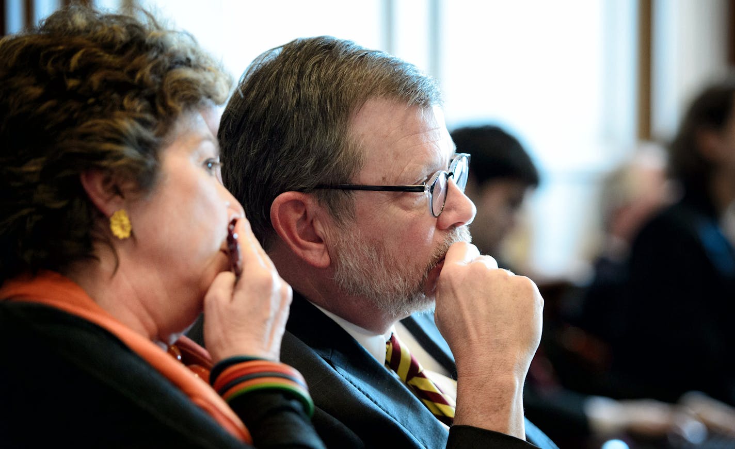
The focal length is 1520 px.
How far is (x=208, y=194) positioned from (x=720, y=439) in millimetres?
3445

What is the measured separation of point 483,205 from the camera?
5.52 metres

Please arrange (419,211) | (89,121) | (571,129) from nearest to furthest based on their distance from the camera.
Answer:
(89,121)
(419,211)
(571,129)

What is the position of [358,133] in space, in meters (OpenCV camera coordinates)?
(-0.02, -0.17, 2.89)

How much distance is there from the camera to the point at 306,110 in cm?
287

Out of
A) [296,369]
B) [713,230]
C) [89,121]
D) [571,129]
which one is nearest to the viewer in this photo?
[89,121]

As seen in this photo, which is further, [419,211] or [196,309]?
[419,211]

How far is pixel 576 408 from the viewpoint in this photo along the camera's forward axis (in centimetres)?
569

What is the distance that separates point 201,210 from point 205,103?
19cm

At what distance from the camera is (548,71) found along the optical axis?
36.0 ft

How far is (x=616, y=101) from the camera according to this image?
12164mm

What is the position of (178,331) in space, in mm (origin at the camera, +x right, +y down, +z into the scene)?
(-278, 157, 2232)

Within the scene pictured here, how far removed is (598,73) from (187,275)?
32.6 feet

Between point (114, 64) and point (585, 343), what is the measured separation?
530cm

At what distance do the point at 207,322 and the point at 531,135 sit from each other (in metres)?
8.88

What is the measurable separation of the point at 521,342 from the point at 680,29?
33.5 feet

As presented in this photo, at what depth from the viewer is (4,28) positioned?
477cm

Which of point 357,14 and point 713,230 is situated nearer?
point 713,230

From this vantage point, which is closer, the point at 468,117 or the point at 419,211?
the point at 419,211

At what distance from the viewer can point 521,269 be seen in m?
8.80

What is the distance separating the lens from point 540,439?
3.08 metres

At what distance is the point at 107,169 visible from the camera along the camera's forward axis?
1.96m

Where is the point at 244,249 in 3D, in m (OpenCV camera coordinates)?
(-0.18, 0.04, 2.24)
